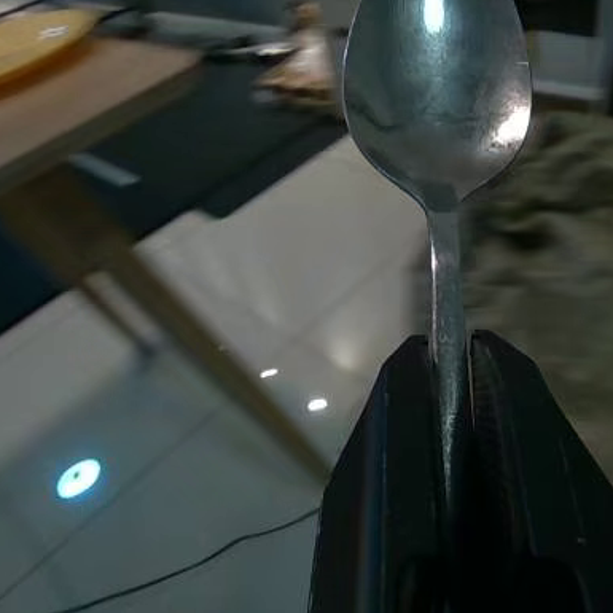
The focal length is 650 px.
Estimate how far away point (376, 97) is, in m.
0.136
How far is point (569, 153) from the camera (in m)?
0.680
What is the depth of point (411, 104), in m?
0.132
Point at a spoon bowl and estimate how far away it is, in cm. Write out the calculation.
Position in the image: (438, 56)
Edge pixels: (343, 66), (529, 66)
Span in the image = 529 - 343 = 186 px
Real span: about 4.0 cm
Distance = focal length * real span / span in the image = 650 * 4.0 / 186 = 14.0 cm
